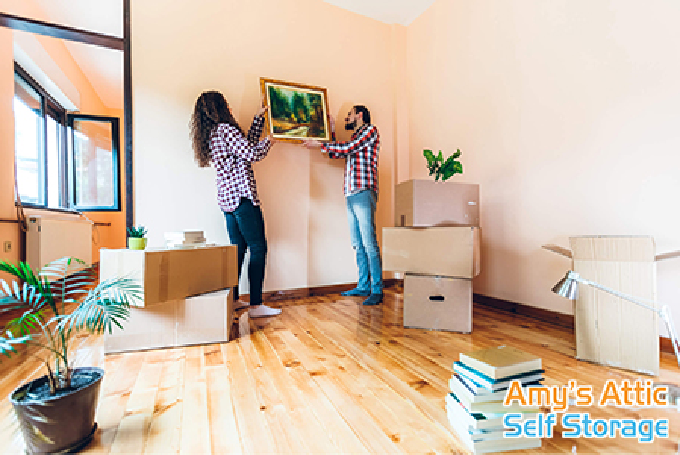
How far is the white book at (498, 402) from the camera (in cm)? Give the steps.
Endpoints: (449, 378), (536, 411)
Real size ≈ 22.7 cm
Size in pixels = √((536 − 449)² + (411 − 378)²) = 93 px
Focal length ≈ 340 px
Distance from the camera = focal length × real size / size in pixels = 340 × 22.7 / 93 = 83.0 cm
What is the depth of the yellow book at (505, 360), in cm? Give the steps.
Endpoints: (459, 356), (541, 369)
Real size ≈ 21.4 cm
Size in pixels = √((541 − 459)² + (369 − 356)²) = 83 px
Distance from the camera = focal length × real size / size in pixels = 340 × 21.4 / 83 = 87.7 cm
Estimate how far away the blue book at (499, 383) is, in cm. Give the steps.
Endpoints: (452, 369), (543, 377)
Real size ≈ 22.9 cm
Size in pixels = √((543 − 452)² + (377 − 369)²) = 91 px
Distance from the camera = focal length × real size / size in pixels = 340 × 22.9 / 91 = 85.6 cm
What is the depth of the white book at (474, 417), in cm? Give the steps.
Endpoints: (446, 404), (503, 427)
Real size ≈ 15.0 cm
Size in pixels = √((503 − 446)² + (427 − 404)²) = 61 px
Distance from the camera = focal length × real size / size in pixels = 340 × 15.0 / 61 = 83.6 cm
